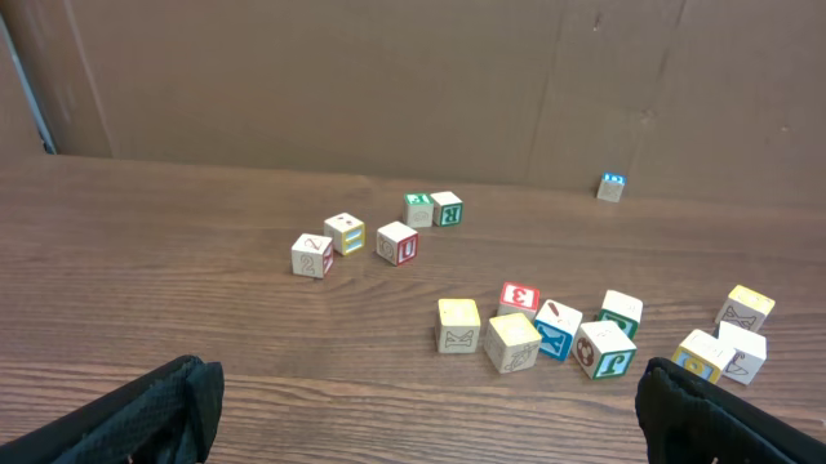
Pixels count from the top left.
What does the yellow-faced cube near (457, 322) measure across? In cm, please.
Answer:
3.2 centimetres
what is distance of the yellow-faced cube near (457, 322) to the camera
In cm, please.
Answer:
31.4 centimetres
